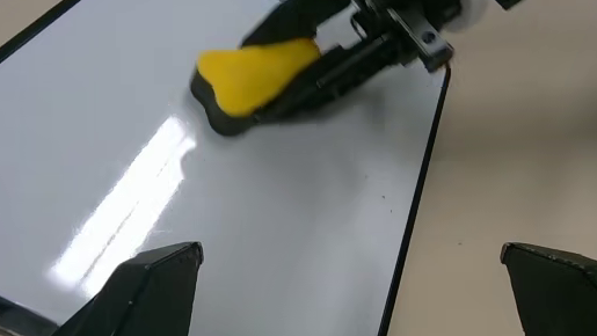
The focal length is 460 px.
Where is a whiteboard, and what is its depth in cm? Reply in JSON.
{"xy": [86, 159], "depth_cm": 15.9}
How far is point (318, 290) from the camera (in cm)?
19.0
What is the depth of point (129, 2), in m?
0.197
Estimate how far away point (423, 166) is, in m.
0.258
